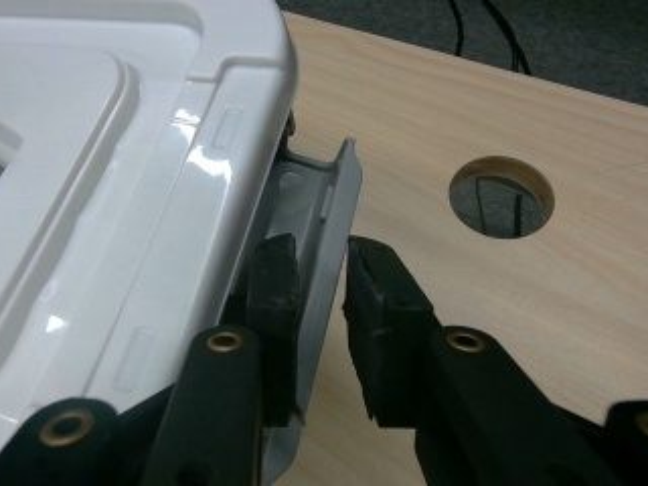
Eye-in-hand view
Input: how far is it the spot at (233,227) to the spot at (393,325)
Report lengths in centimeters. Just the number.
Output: 3.8
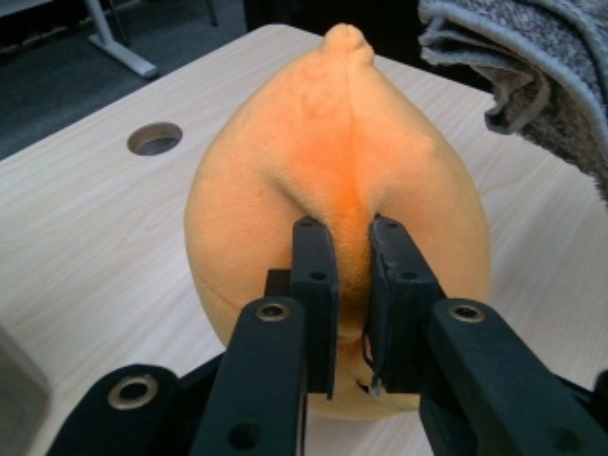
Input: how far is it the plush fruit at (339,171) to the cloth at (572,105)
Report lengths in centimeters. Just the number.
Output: 10.6
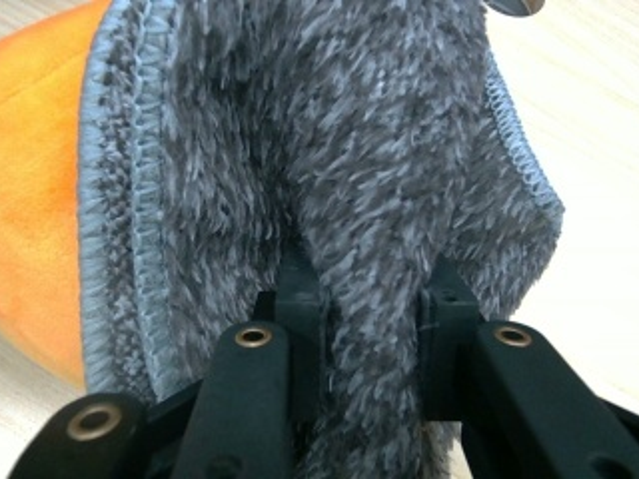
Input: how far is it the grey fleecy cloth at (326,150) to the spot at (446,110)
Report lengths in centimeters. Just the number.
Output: 2.1
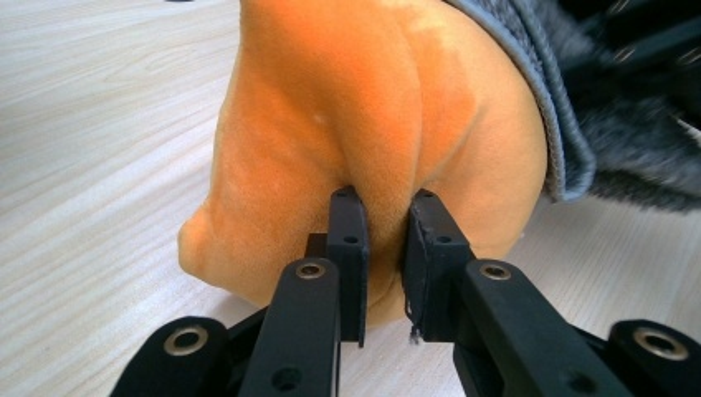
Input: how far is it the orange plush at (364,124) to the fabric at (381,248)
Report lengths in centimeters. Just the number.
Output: 3.4
